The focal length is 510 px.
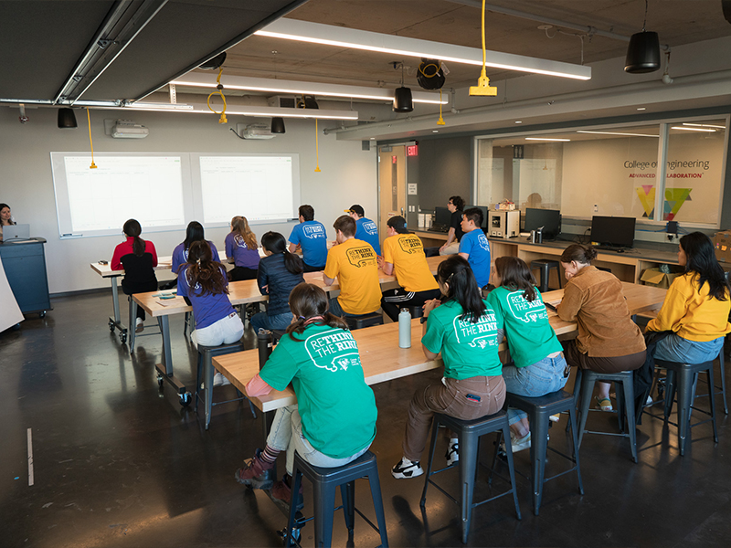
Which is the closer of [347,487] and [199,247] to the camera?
[347,487]

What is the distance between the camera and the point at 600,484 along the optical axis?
291 centimetres

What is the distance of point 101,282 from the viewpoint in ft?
27.4

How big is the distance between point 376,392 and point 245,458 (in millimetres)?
1316

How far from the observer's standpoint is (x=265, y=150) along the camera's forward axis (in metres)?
9.47

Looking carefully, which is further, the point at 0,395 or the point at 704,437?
the point at 0,395

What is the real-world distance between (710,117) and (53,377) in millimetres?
7265

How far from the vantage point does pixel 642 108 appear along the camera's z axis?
5.70 metres

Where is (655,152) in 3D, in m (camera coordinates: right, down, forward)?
(3.62, -1.51, 6.43)

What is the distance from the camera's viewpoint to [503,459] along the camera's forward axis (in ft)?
10.4

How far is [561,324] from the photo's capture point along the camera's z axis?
3301 mm

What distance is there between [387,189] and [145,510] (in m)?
8.61

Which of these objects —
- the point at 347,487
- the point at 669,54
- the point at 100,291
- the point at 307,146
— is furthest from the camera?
the point at 307,146

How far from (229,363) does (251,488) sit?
2.41 feet

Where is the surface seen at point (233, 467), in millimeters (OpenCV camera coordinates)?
(-804, 1176, 3129)

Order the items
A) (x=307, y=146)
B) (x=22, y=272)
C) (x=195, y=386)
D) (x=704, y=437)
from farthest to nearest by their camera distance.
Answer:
(x=307, y=146) → (x=22, y=272) → (x=195, y=386) → (x=704, y=437)

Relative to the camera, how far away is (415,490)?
9.44ft

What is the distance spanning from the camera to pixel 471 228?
196 inches

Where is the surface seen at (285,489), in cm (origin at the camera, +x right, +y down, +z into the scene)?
(-40, 109, 260)

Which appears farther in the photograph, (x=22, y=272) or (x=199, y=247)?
(x=22, y=272)

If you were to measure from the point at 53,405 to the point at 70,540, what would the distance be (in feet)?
6.28

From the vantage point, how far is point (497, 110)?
6668 mm

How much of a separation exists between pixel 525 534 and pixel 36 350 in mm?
5223
